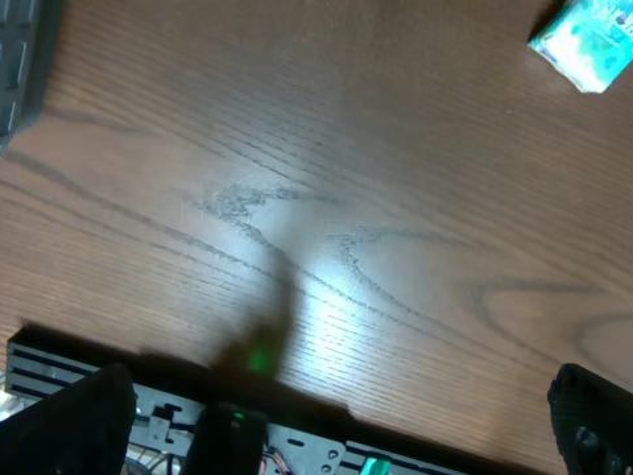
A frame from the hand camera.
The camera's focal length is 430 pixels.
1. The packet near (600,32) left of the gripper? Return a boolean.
False
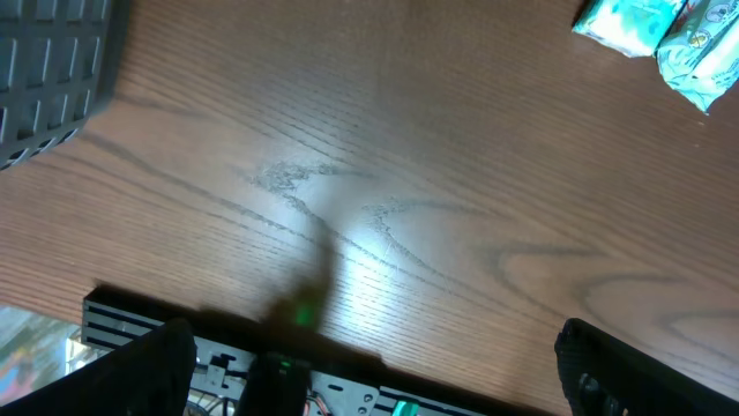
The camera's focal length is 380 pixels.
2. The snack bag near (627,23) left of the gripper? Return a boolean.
False
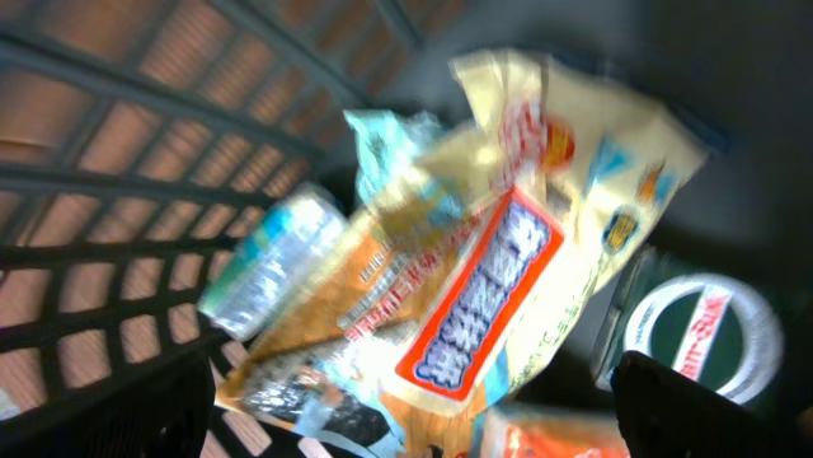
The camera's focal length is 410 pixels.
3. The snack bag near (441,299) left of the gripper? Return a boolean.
False
